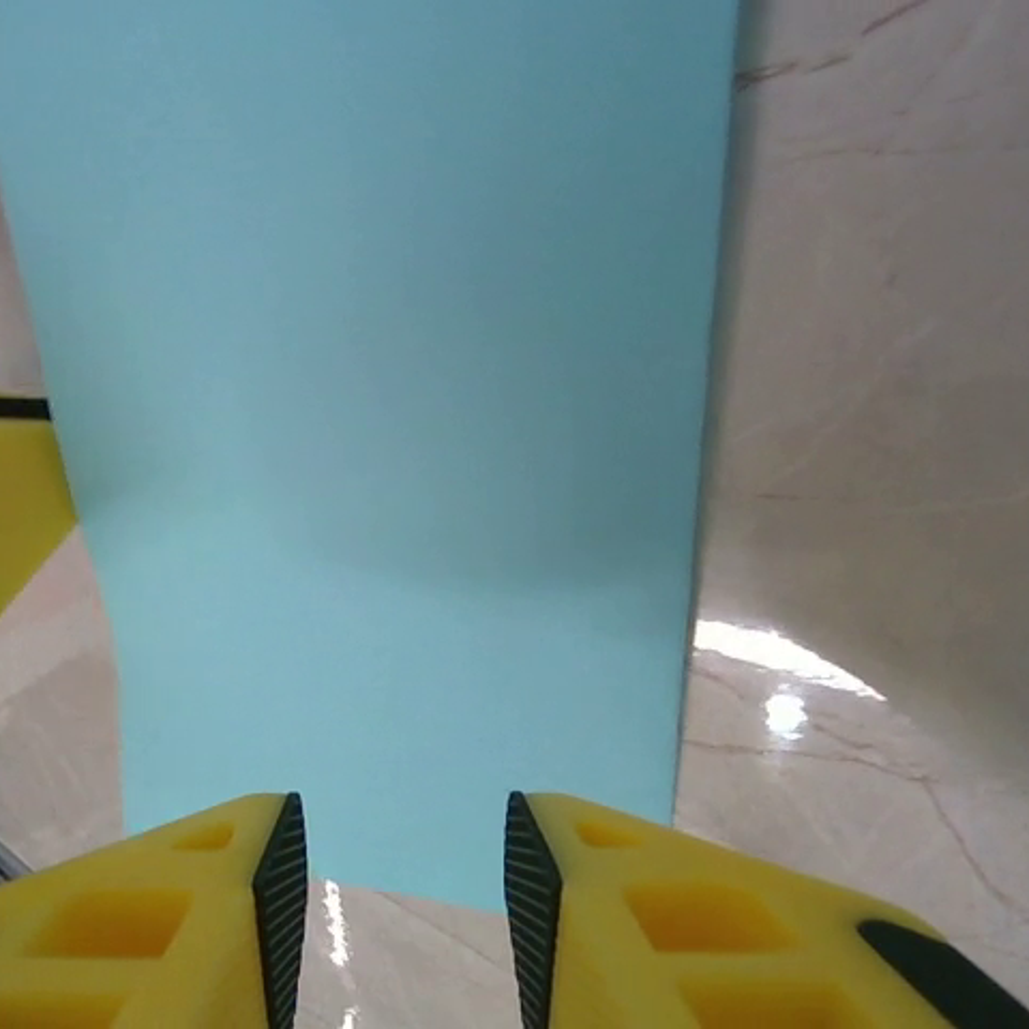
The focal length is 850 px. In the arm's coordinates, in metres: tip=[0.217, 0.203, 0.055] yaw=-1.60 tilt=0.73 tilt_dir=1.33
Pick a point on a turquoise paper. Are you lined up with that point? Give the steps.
Turquoise paper: at (369, 258)
Spot straight below the gripper: (612, 670)
Offset right in the image ≈ -0.045 m
Offset up in the image ≈ 0.060 m
Image right, in the arm's axes = (cos(yaw), sin(yaw)) = (cos(-1.60), sin(-1.60)) = (-0.029, -1.000)
Image up, in the arm's axes = (-sin(yaw), cos(yaw)) = (1.000, -0.029)
Move = offset right × image right + offset up × image up = -0.045 × (-0.029, -1.000) + 0.060 × (1.000, -0.029) = (0.061, 0.043) m
New position = tip + move = (0.217, 0.203) + (0.061, 0.043) = (0.278, 0.246) m
Length of the move = √(0.061² + 0.043²) = 0.075 m
Lined up (within 0.02 m)? 0.075 ≥ 0.02, so no
